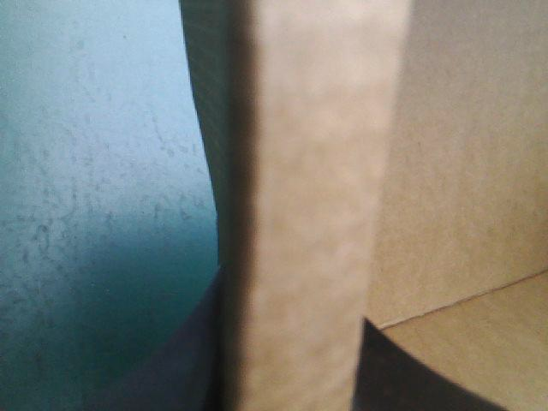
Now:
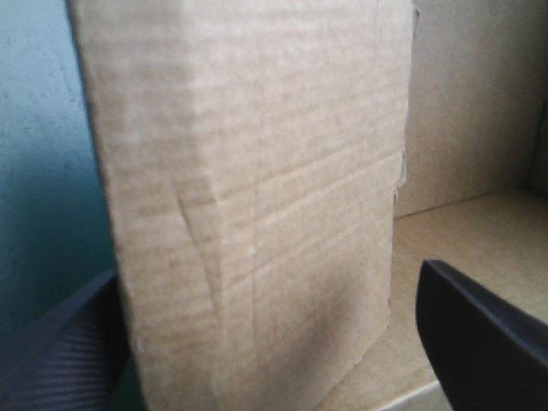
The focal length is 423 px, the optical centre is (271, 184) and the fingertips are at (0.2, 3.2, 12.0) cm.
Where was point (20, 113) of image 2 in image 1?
[118, 161]
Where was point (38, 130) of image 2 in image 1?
[134, 176]
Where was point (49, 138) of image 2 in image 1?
[142, 183]
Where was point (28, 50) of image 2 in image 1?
[125, 105]
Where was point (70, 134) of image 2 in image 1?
[160, 178]
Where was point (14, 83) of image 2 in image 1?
[114, 134]
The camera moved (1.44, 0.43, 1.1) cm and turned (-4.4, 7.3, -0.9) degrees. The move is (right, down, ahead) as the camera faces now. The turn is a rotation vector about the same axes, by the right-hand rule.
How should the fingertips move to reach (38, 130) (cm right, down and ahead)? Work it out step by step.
Same point in image 1: (134, 176)
Lens distortion: small, but the shift is too small to rely on once the turn is undone
Depth ≈ 27.6 cm
Right of the camera ≈ -15.0 cm
Down from the camera ≈ -3.5 cm
Offset = (right, down, depth) - fingertips = (-15.0, -3.5, 27.6) - (0.2, 3.2, 12.0) = (-15.2, -6.7, 15.6) cm
Between the fingers? no
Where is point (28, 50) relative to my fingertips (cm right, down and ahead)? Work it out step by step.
Same point in image 1: (125, 105)
Lens distortion: small, but the shift is too small to rely on once the turn is undone
Depth ≈ 27.8 cm
Right of the camera ≈ -15.7 cm
Down from the camera ≈ -8.7 cm
Offset = (right, down, depth) - fingertips = (-15.7, -8.7, 27.8) - (0.2, 3.2, 12.0) = (-15.9, -11.9, 15.8) cm
Between the fingers? no
